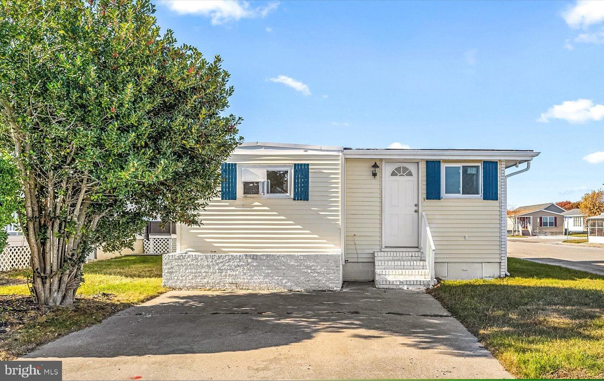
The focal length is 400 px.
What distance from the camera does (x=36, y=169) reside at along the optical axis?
568cm

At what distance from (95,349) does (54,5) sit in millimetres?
4574

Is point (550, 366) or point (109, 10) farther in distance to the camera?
point (109, 10)

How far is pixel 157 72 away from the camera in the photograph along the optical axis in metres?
5.29

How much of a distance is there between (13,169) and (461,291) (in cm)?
773

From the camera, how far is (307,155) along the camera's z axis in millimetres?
8797

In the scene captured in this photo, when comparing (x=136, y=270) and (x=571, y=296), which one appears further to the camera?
(x=136, y=270)

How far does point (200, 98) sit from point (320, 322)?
3.74 meters

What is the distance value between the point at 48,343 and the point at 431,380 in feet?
14.1

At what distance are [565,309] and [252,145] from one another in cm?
655

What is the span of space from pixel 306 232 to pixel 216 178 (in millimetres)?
2772

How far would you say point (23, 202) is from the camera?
5770 mm

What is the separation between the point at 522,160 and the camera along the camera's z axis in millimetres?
9453

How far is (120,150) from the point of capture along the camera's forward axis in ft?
16.7

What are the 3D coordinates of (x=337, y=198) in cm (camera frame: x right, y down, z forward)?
(78, 17, 870)

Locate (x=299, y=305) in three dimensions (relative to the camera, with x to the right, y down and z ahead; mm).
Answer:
(-48, 1983, 6840)

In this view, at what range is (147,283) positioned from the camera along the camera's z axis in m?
8.91

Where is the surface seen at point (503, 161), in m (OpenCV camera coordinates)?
(4.84, -0.70, 9.52)

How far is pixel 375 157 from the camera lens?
369 inches

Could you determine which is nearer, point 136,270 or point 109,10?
point 109,10

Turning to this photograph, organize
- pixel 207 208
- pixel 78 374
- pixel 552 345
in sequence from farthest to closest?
pixel 207 208
pixel 552 345
pixel 78 374

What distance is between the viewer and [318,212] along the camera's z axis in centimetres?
870

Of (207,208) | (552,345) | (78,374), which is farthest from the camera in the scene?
(207,208)
